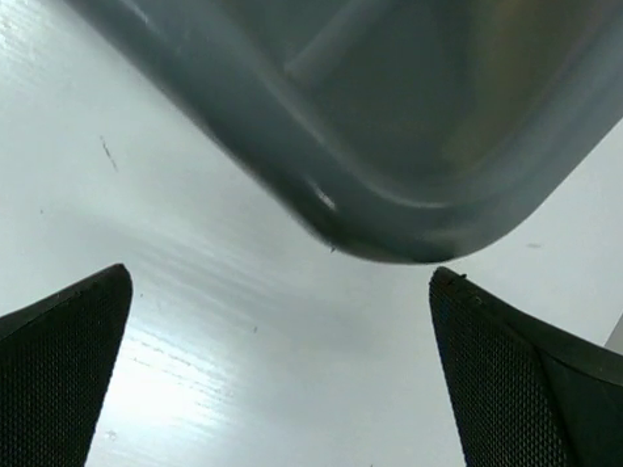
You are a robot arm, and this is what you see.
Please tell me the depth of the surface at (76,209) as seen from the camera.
22.9cm
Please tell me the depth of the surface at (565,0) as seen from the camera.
14.4cm
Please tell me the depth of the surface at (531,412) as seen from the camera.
8.7cm
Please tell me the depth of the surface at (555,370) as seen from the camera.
8.0cm
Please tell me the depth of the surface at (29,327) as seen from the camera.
9.6cm
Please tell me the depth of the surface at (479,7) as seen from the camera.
18.1cm
